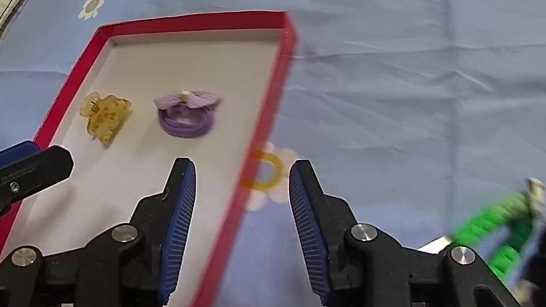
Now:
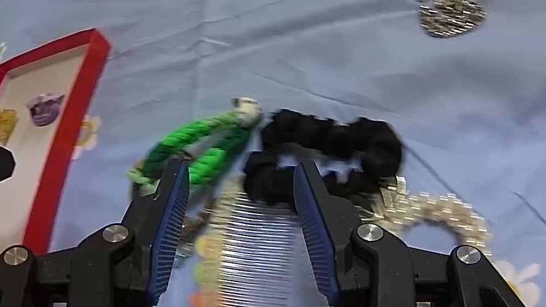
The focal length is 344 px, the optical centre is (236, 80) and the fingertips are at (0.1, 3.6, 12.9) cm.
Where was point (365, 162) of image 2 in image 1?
out of view
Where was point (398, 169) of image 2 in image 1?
out of view
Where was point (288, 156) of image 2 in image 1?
out of view
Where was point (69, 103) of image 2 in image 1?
[259, 122]
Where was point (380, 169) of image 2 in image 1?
out of view
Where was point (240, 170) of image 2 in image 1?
[526, 276]
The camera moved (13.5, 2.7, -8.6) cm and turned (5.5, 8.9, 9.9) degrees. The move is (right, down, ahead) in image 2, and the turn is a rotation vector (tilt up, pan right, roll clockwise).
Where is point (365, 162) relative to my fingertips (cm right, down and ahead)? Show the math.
Same point in image 1: out of view, so can't triangulate
Estimated depth: about 15.8 cm
Right of the camera: about 6.4 cm
Down from the camera: about 4.1 cm
Offset = (right, down, depth) - fingertips = (6.4, 4.1, 15.8) - (0.1, 3.6, 12.9) = (6.3, 0.5, 2.9) cm
Between the fingers? no
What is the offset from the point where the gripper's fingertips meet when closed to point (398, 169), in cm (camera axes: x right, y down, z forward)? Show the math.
Same point in image 1: out of view, so can't triangulate
Estimated depth: about 15.5 cm
Right of the camera: about 8.1 cm
Down from the camera: about 4.5 cm
Offset = (right, down, depth) - fingertips = (8.1, 4.5, 15.5) - (0.1, 3.6, 12.9) = (8.0, 0.9, 2.6) cm
Between the fingers? no
